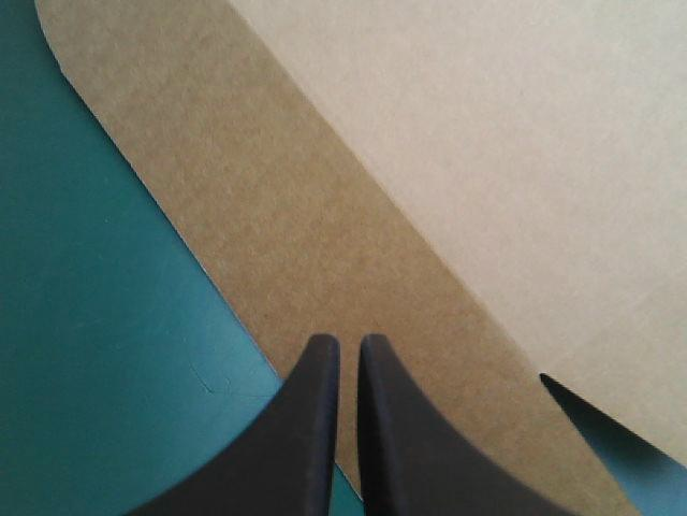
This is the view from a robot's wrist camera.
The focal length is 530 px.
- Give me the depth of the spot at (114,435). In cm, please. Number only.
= 24.6
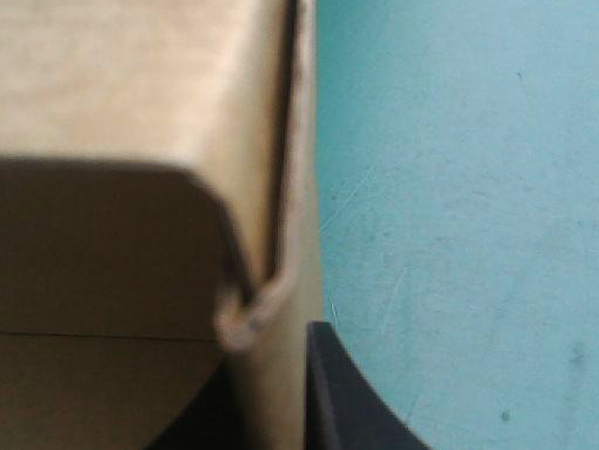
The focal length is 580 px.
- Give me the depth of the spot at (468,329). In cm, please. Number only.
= 24.1
